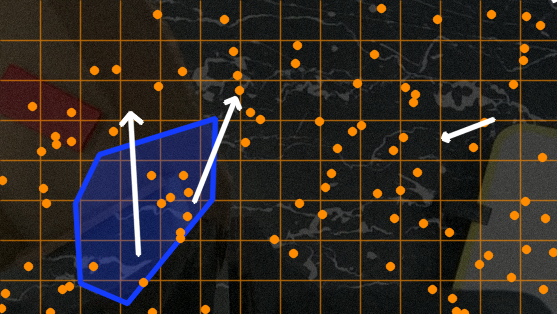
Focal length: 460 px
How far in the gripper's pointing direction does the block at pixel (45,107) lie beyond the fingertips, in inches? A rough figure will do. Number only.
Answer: 5
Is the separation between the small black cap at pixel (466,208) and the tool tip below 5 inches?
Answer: No
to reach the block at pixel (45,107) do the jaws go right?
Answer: No
